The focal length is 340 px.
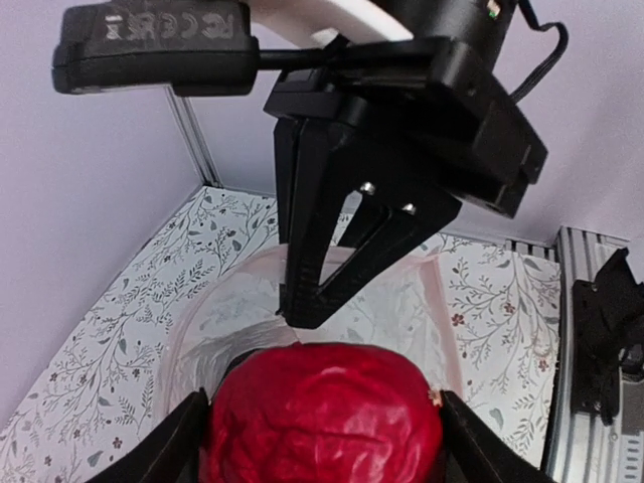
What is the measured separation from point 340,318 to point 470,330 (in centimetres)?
17.0

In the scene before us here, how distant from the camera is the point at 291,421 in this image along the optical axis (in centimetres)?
6.7

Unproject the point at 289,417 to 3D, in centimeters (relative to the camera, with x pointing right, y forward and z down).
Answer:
(-0.6, 6.8, 3.9)

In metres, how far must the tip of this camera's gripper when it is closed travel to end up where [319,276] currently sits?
0.047

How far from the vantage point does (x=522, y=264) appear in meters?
0.449

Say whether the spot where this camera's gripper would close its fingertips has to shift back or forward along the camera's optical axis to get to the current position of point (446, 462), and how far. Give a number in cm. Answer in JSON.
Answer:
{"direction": "back", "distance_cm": 1.7}

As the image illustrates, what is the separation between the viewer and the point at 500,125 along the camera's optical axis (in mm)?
78

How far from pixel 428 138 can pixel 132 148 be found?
628 mm

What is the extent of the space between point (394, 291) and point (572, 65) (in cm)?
39.1

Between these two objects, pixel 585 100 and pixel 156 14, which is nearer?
pixel 156 14

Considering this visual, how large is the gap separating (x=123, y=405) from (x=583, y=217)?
75.8cm

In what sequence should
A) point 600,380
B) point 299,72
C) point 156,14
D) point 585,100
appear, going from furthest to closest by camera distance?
point 585,100 > point 600,380 > point 299,72 > point 156,14

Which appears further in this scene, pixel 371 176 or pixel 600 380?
pixel 600 380

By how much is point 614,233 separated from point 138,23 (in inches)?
26.39

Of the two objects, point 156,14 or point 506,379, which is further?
point 506,379

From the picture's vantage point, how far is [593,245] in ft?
1.452

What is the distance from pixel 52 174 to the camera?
1.407 ft

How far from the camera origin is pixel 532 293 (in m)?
0.411

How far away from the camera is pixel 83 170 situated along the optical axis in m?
0.481

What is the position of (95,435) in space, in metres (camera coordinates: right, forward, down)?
(-0.309, 0.349, 0.273)

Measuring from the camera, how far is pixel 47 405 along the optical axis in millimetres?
381

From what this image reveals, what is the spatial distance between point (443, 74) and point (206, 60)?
5.4cm

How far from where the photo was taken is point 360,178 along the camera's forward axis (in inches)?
3.98

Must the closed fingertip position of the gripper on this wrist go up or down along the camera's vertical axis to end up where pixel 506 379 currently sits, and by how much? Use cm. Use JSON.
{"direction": "down", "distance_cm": 11.6}

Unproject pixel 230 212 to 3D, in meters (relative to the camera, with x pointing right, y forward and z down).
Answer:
(-0.168, 0.637, -0.046)

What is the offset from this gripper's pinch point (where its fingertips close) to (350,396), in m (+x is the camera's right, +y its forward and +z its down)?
(0.007, -0.023, -0.016)

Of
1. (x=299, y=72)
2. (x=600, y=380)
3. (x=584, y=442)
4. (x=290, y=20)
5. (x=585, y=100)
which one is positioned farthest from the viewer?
(x=585, y=100)
